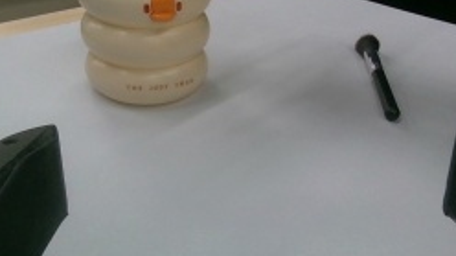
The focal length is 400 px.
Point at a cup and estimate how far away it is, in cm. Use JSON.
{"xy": [142, 30], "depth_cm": 28.2}
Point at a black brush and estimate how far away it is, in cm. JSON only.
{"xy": [376, 76], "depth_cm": 36.8}
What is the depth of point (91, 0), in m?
0.28
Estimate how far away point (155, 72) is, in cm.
29.9
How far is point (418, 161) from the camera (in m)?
0.28
